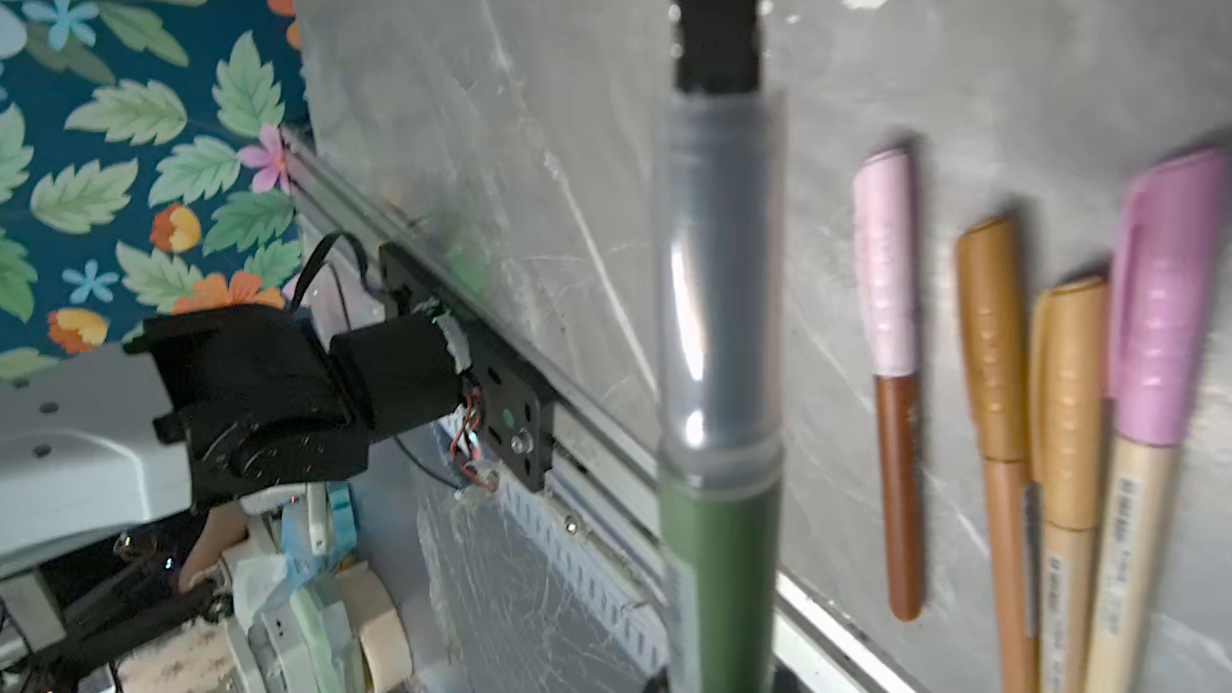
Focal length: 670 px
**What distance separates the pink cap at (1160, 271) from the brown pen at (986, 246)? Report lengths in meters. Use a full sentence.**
Measured point to point, the pink cap at (1160, 271) and the brown pen at (986, 246) are 0.037 meters apart.

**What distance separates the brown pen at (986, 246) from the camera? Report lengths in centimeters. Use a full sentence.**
Along the camera's viewing axis, the brown pen at (986, 246) is 16.4 centimeters out.

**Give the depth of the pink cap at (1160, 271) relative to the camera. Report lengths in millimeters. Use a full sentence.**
From where the picture was taken, the pink cap at (1160, 271) is about 138 millimeters away.

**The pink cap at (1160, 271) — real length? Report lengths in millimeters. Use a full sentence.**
The true length of the pink cap at (1160, 271), not its pixel size, is 58 millimeters.

